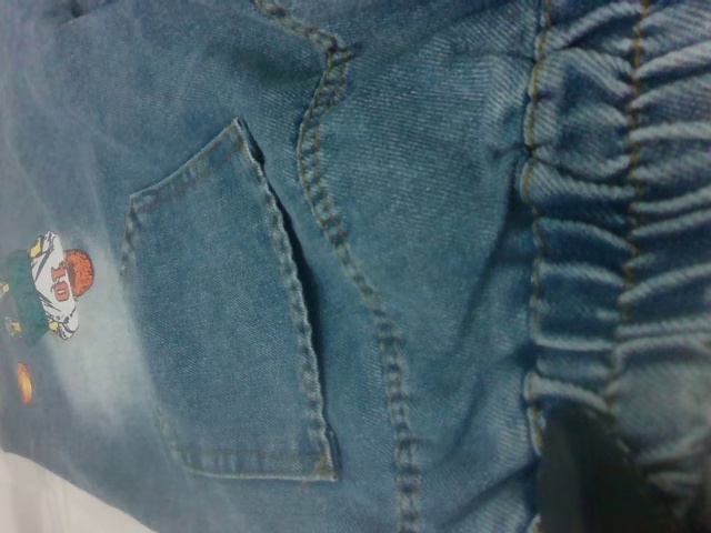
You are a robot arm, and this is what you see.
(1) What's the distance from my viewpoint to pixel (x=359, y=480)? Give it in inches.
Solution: Somewhere near 7.8 inches.
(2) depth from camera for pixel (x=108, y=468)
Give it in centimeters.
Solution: 35.6 centimeters or so.
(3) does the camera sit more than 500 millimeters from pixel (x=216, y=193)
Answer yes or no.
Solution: No
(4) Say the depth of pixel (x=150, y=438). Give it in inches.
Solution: Somewhere near 12.2 inches.
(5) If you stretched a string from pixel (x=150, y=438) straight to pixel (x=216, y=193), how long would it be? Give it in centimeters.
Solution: Just about 13.3 centimeters.
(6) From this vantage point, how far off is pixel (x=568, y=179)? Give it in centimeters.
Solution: It's 13.0 centimeters away.
